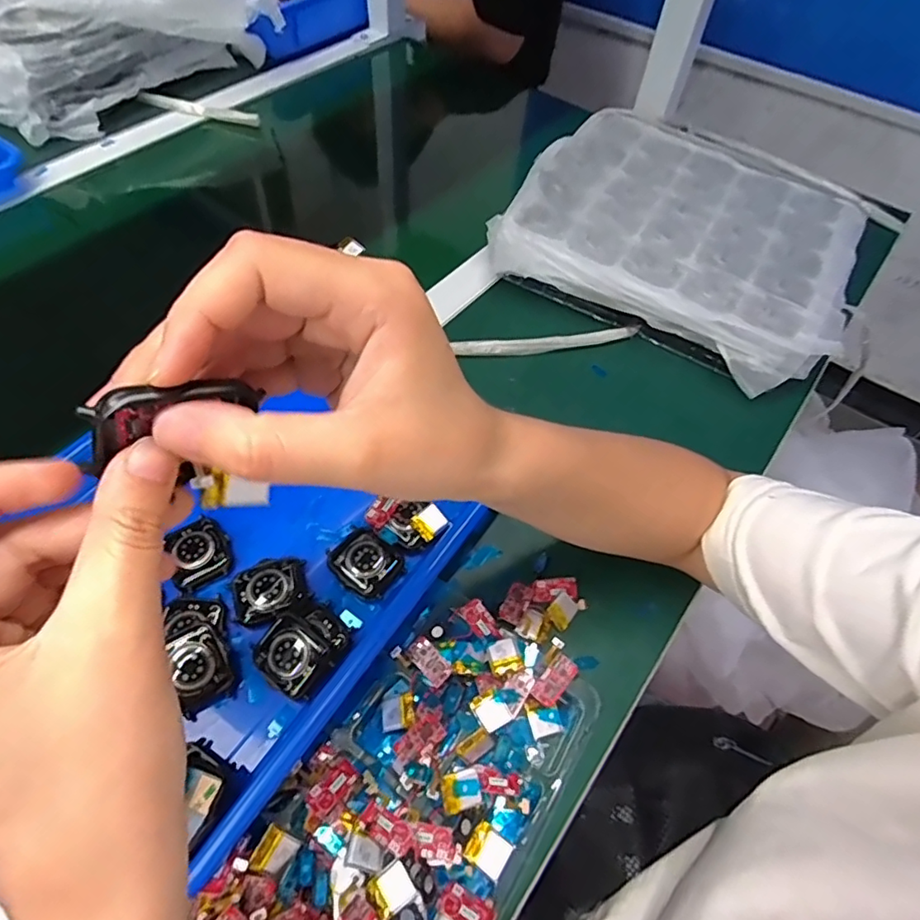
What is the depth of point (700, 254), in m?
0.504
